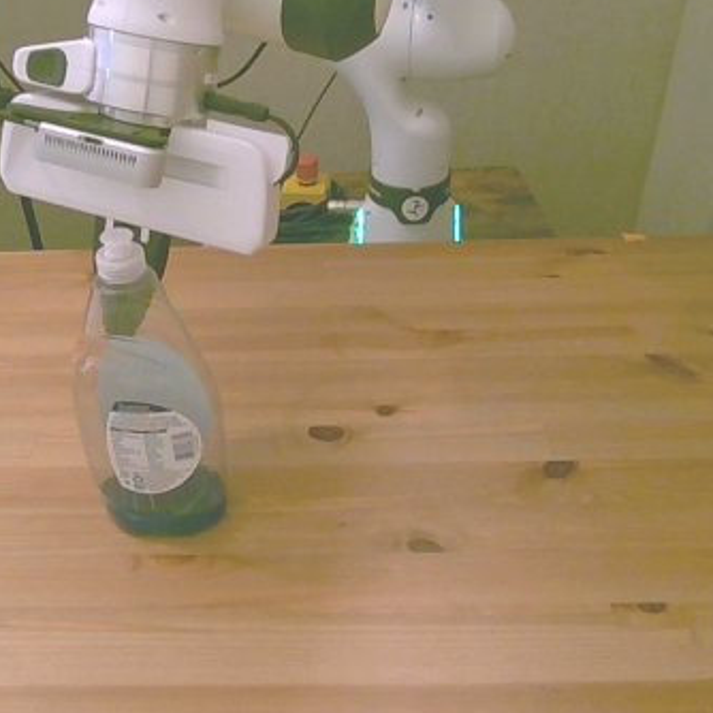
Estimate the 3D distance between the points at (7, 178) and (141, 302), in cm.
12.7
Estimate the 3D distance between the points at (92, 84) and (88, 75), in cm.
0.6
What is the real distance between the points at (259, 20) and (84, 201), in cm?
17.2
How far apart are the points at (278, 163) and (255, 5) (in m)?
0.113
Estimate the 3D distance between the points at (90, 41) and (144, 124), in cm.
5.9
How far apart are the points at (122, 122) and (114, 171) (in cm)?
3.6
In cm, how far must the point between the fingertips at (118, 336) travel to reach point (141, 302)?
3.5
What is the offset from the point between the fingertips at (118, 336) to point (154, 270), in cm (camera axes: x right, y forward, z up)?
3.0, -1.9, 4.8
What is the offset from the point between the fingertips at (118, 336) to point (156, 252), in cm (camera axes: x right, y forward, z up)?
3.3, -3.1, 5.9
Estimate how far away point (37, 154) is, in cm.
57.3
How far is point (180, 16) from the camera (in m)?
0.503
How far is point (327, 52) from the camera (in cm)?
56.7
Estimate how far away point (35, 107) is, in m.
0.558
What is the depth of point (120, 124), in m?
0.532
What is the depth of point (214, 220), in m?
0.546
